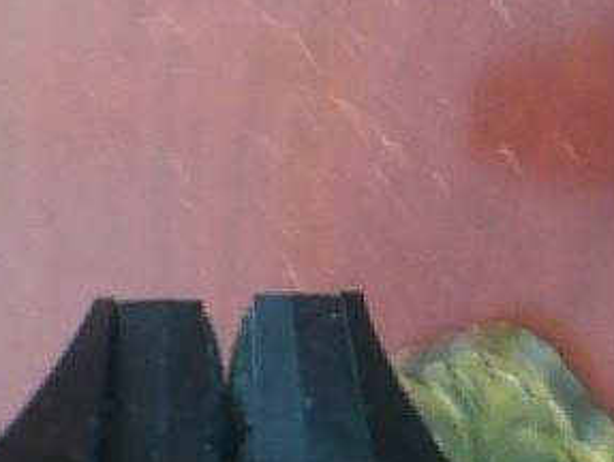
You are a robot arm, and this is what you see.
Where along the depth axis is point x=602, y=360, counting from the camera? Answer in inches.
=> Point x=602, y=360 sits about 7.2 in away.
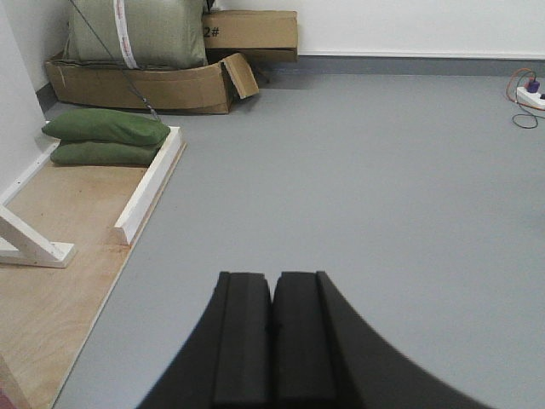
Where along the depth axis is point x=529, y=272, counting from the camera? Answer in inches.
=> Point x=529, y=272 sits about 51.3 in away.
